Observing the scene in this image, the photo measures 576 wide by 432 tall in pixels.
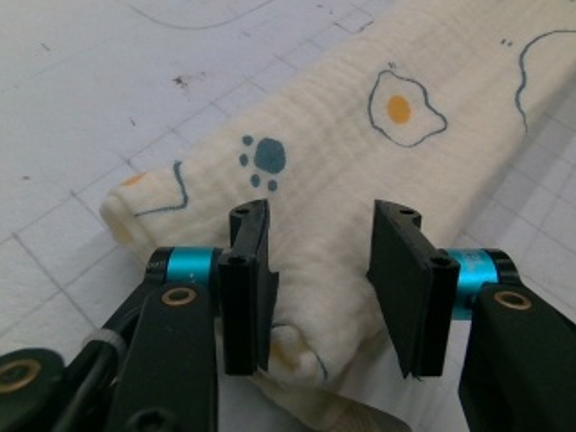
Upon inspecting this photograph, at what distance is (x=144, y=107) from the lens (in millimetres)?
144

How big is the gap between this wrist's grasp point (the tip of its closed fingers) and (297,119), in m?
0.04

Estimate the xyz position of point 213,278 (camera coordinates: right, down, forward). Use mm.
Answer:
(-15, 12, 78)

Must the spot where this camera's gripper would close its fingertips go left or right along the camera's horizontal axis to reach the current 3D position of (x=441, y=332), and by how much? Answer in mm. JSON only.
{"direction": "right", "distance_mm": 20}

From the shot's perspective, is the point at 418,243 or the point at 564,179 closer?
the point at 418,243

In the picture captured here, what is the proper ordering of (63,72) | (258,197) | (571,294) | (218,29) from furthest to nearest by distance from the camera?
(218,29), (63,72), (571,294), (258,197)

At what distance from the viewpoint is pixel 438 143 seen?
0.442 ft

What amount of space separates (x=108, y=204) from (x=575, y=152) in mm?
172

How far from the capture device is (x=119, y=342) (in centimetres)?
6.5

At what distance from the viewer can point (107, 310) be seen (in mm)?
104

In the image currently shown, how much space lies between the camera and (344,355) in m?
0.09

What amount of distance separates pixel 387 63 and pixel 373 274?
8.9 cm

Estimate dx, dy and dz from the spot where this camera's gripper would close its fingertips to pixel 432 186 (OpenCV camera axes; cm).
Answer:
(3.7, -1.7, 0.8)

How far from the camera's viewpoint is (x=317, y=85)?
133 millimetres

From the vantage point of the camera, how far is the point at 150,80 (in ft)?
0.50

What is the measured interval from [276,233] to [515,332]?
56 mm

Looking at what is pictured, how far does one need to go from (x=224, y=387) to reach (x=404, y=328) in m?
0.05

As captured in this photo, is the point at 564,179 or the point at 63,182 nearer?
the point at 63,182

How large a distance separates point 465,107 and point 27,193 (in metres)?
0.15

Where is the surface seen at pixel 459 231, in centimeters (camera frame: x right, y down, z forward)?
(5.1, 0.5, 11.6)

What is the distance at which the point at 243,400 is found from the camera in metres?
0.09

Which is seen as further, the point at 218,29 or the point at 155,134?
the point at 218,29

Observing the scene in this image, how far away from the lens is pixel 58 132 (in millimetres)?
134

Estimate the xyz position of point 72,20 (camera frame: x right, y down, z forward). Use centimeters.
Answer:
(-9.2, -8.4, 16.5)

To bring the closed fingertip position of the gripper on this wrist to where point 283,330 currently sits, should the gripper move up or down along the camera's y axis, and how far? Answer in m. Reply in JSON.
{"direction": "down", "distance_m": 0.017}

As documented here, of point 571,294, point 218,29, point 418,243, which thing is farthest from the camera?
point 218,29

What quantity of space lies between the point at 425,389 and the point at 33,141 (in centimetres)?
14.5
